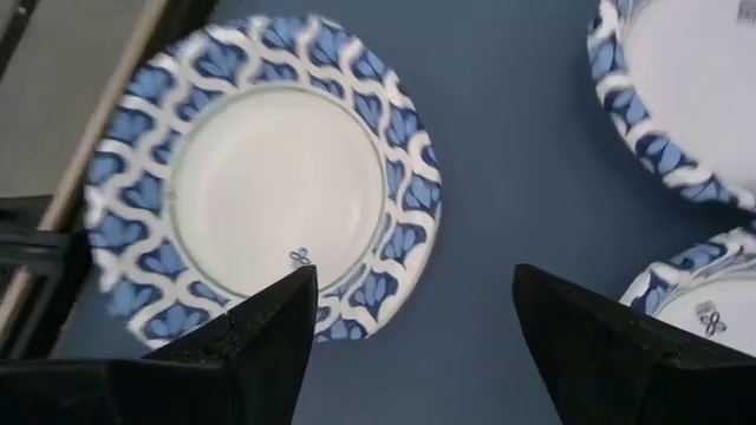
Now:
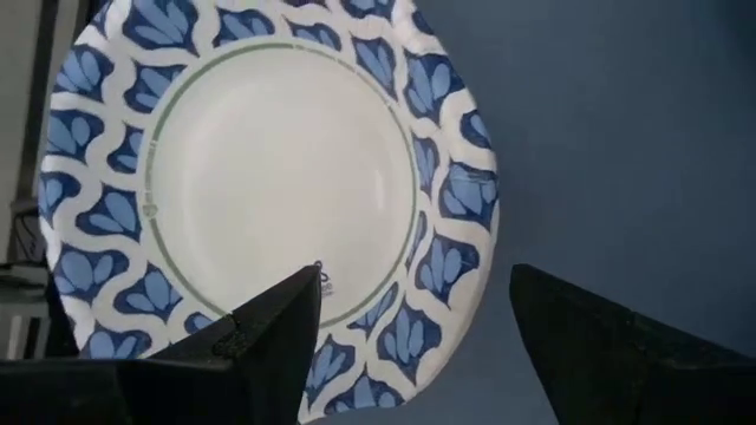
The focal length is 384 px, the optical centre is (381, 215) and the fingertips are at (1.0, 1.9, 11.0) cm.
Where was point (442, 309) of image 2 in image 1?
[400, 269]
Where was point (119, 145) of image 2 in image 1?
[161, 142]
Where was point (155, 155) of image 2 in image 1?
[185, 155]
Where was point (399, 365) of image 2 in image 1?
[367, 307]
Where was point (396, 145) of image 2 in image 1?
[372, 168]
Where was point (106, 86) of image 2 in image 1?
[166, 97]
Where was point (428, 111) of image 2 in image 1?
[401, 143]
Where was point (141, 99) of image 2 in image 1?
[186, 111]
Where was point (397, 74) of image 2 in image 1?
[382, 119]
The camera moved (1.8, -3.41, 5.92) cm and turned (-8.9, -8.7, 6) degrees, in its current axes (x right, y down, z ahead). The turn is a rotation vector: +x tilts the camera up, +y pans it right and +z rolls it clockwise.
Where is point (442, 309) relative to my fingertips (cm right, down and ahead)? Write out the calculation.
Same point in image 1: (400, 269)
Lens distortion: small
Corrected for the turn = (400, 269) rotated by (8.9, 8.7, -6) degrees = (461, 204)
Shift in y = 204 - 309 = -105 px
Pixels from centre = 204 - 215 = -11 px
Depth = (focal length * move down - pixels from centre * move ahead) / shift = (384 * (-3.41) - (-11) * 5.92) / (-105) = (-1309.44 - (-65.12)) / (-105) = -1244.32 / (-105) = 11.9 cm
Right of the camera = (x - centre x) * depth / focal length = (442 - 381) * 11.9 / 384 = 1.9 cm
Down from the camera = (y - centre y) * depth / focal length = (309 - 215) * 11.9 / 384 = 2.9 cm
Offset = (right, down, depth) - fingertips = (1.9, 2.9, 11.9) - (1.0, 1.9, 11.0) = (0.9, 1.0, 0.9) cm
Between the fingers? maybe
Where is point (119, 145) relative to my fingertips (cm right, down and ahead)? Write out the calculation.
Same point in image 1: (161, 142)
Lens distortion: small
Corrected for the turn = (161, 142) rotated by (8.9, 8.7, -6) degrees = (217, 106)
Shift in x = 217 - 119 = 98 px
Pixels from centre = 217 - 381 = -164 px
Depth = (focal length * move right - pixels from centre * move ahead) / shift = (384 * 1.8 - (-164) * 5.92) / 98 = (691.2 - (-970.88)) / 98 = 1662.08 / 98 = 17.0 cm
Right of the camera ≈ -11.8 cm
Down from the camera ≈ -3.1 cm
Offset = (right, down, depth) - fingertips = (-11.8, -3.1, 17.0) - (1.0, 1.9, 11.0) = (-12.8, -5.0, 6.0) cm
Between the fingers? no
